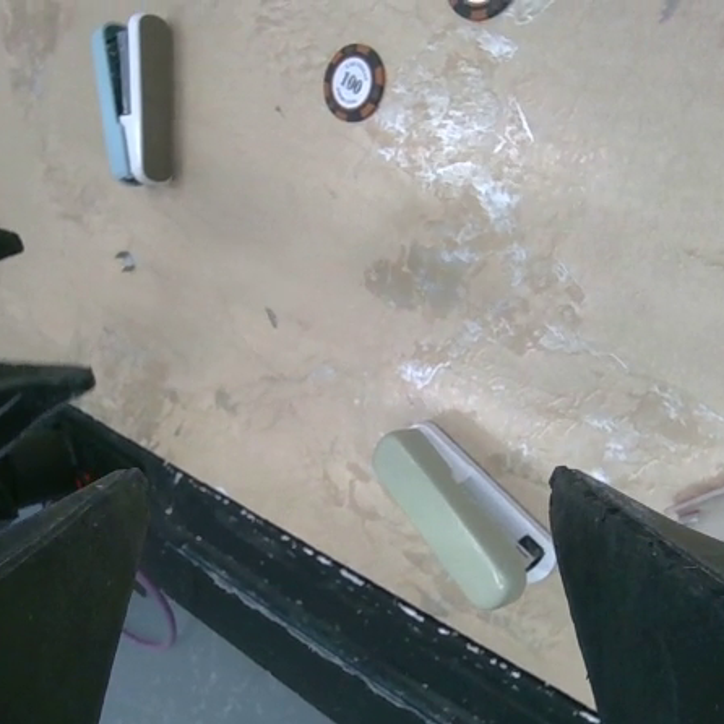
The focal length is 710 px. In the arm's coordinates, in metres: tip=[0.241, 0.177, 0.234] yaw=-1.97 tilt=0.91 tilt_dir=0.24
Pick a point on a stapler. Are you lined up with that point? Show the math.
Stapler: pixel (132, 47)
Where the gripper would land if it went straight down: (639, 408)
Error right in the image: about -0.303 m
Error up in the image: about 0.211 m
Image right, in the arm's axes = (cos(yaw), sin(yaw)) = (cos(-1.97), sin(-1.97)) = (-0.389, -0.921)
Image up, in the arm's axes = (-sin(yaw), cos(yaw)) = (0.921, -0.389)
Move = error right * image right + error up * image up = -0.303 * (-0.389, -0.921) + 0.211 * (0.921, -0.389) = (0.312, 0.197) m
New position = tip + move = (0.241, 0.177) + (0.312, 0.197) = (0.553, 0.374) m
Length of the move = sqrt(0.312^2 + 0.197^2) = 0.369 m
Lined up (within 0.02 m)? 0.369 >= 0.02, so no
